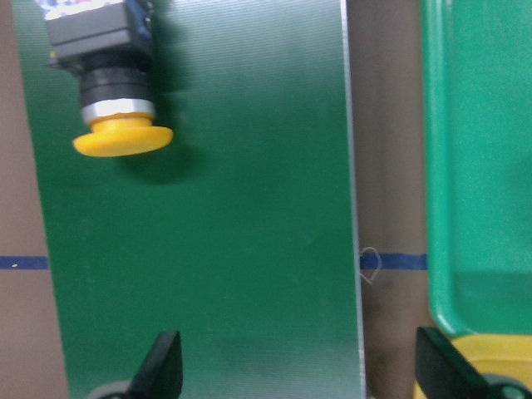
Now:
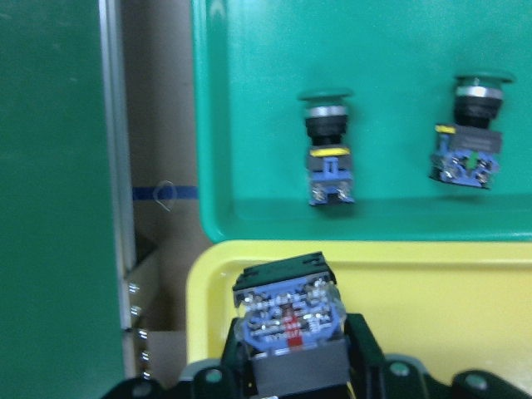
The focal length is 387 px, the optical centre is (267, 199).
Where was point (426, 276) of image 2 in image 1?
out of view
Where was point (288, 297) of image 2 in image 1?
out of view
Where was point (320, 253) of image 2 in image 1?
out of view
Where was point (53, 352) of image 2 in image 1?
out of view
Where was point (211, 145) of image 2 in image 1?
[446, 211]
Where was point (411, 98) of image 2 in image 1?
out of view
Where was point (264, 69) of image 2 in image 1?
[506, 108]
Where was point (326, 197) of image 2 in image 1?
out of view
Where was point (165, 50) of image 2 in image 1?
[373, 90]
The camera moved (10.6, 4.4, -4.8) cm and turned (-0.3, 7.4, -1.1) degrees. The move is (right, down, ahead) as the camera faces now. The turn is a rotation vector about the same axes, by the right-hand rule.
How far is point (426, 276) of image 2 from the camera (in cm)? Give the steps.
Same point in image 1: out of view, so can't triangulate
Estimated depth: about 29.4 cm
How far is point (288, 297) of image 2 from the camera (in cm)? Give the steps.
Same point in image 1: out of view, so can't triangulate
Estimated depth: about 13.0 cm
